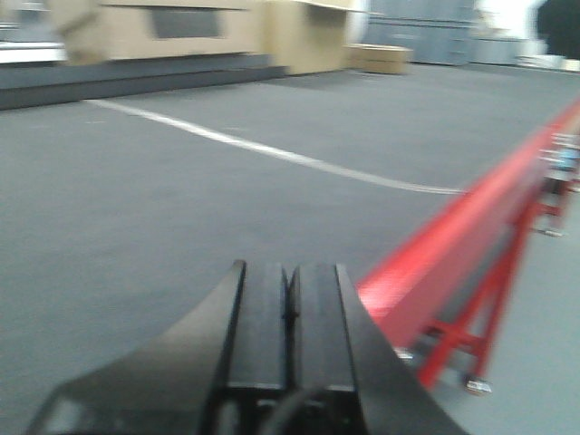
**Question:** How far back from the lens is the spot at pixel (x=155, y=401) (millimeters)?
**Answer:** It's about 64mm away.

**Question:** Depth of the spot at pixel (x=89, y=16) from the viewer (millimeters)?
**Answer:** 1080mm from the camera.

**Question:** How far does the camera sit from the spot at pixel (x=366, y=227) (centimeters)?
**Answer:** It's 47.3cm away.

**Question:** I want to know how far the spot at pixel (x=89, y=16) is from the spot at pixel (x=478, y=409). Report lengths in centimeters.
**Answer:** Approximately 138.1cm.

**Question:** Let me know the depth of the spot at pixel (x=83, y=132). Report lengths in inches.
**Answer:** About 32.1in.

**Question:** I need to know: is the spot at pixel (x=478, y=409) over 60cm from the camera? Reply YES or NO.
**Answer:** YES.

